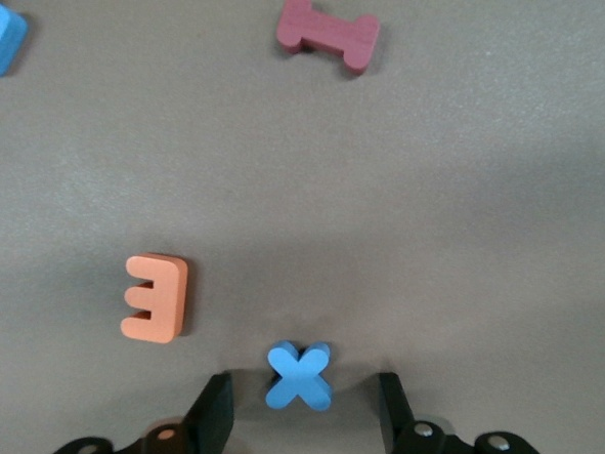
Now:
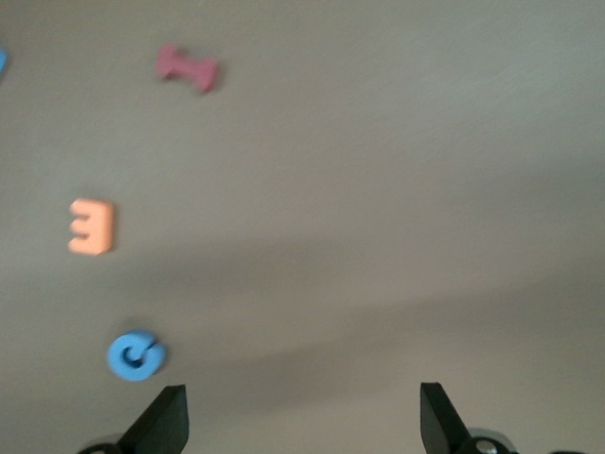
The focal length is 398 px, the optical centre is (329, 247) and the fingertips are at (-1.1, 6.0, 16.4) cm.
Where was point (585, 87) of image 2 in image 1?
out of view
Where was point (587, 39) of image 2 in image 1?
out of view
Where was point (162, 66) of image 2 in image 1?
[286, 32]
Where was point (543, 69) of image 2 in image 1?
out of view
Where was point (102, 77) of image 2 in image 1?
[184, 53]
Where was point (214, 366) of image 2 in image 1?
out of view
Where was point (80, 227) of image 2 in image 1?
[139, 298]
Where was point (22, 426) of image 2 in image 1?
out of view
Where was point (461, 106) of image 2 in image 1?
out of view
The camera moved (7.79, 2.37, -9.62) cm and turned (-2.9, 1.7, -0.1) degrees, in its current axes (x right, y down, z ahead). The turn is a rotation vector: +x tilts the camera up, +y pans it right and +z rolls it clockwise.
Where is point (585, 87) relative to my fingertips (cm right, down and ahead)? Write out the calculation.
Match in image 1: out of view, so can't triangulate
Estimated depth ≈ 22.5 cm
Right of the camera ≈ 14.6 cm
Down from the camera ≈ -9.2 cm
From the fingertips = (right, down, depth) - fingertips = (14.6, -9.2, 22.5) - (-1.1, 6.0, 16.4) = (15.7, -15.2, 6.1) cm
If I closed now, would that point be between the fingertips? no
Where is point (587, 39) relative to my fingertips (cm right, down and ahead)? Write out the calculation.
Match in image 1: out of view, so can't triangulate
Estimated depth ≈ 22.0 cm
Right of the camera ≈ 14.4 cm
Down from the camera ≈ -11.7 cm
From the fingertips = (right, down, depth) - fingertips = (14.4, -11.7, 22.0) - (-1.1, 6.0, 16.4) = (15.5, -17.7, 5.6) cm
If I closed now, would that point be between the fingertips? no
